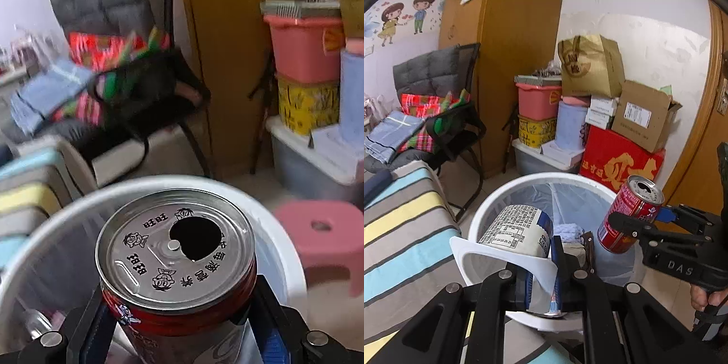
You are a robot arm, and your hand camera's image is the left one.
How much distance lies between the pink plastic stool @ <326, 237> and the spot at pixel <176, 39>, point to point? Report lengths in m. It's about 0.694 m.
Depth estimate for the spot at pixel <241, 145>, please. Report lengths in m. Roughly 1.079 m from the viewpoint.
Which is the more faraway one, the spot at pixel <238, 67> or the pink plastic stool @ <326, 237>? The spot at pixel <238, 67> is the more distant one.
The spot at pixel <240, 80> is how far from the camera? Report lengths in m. Approximately 0.933 m.
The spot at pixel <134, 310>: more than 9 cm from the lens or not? nope
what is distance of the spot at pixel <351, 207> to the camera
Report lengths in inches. Approximately 26.6 in.
